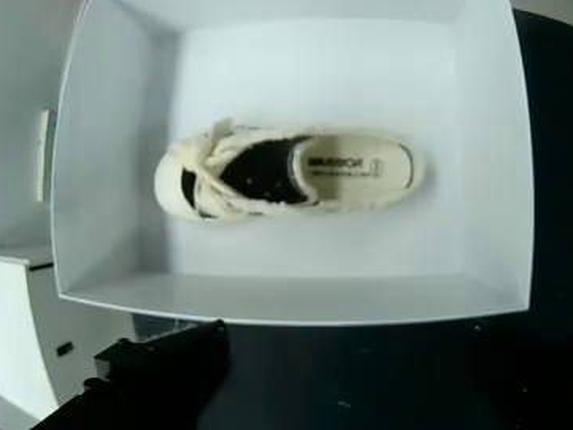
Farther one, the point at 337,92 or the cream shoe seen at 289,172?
The point at 337,92
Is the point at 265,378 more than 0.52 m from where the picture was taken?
No
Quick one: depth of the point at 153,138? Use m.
~0.375 m
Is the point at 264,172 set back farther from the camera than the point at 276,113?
No
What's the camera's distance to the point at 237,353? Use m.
~0.363 m
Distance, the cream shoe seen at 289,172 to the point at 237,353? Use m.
~0.225 m
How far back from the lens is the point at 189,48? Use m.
~0.368 m
